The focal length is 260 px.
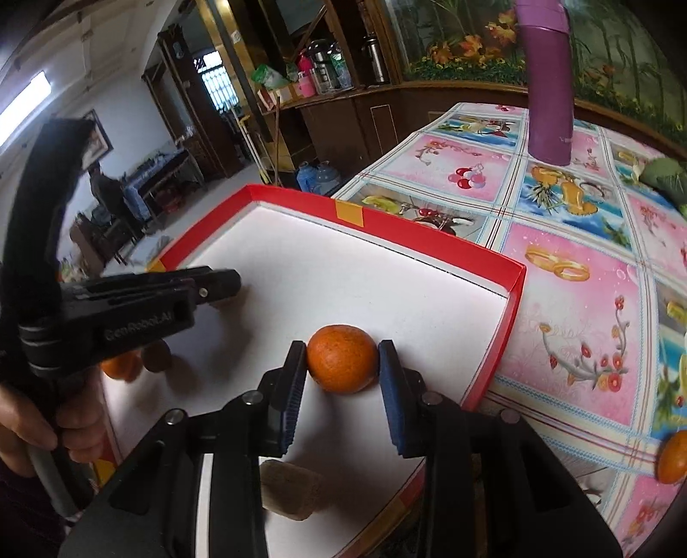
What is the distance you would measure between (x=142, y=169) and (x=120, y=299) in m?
4.06

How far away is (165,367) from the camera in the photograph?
14.1 cm

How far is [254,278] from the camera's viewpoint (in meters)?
0.18

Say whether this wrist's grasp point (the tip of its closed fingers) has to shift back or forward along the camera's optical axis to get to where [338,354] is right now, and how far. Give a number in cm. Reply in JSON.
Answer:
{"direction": "back", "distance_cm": 2.5}

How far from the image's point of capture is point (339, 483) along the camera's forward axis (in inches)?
3.50

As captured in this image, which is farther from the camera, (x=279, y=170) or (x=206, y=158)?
(x=206, y=158)

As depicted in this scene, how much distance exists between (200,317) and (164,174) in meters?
3.42

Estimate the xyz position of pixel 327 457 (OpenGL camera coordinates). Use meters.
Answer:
(-0.005, -0.077, -0.098)

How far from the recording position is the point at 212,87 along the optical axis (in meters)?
3.35

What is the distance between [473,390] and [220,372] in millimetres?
133

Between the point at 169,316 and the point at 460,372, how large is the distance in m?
0.13

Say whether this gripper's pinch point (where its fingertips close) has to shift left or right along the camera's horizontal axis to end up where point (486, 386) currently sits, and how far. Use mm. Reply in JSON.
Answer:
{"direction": "right", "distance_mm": 52}

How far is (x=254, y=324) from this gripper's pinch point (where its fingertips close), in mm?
61

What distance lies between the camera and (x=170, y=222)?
273.4 cm

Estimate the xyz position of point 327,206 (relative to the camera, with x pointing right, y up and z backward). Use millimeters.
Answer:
(-9, 57, -189)

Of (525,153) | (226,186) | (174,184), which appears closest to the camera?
(525,153)

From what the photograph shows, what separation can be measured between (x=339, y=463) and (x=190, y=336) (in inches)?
5.14

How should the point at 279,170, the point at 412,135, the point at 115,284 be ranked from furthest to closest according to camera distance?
the point at 279,170
the point at 412,135
the point at 115,284

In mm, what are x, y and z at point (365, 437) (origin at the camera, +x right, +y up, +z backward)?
(11, -67, -101)

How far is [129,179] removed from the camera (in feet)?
7.86

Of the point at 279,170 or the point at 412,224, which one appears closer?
the point at 412,224

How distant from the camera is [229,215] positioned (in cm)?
24.0

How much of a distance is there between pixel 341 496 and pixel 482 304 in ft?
0.39

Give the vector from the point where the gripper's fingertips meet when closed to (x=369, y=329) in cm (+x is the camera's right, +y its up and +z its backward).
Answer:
(1.4, 1.2, -0.7)

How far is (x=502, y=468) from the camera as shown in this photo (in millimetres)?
47

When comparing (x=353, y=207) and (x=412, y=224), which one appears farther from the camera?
(x=353, y=207)

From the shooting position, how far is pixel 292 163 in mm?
1807
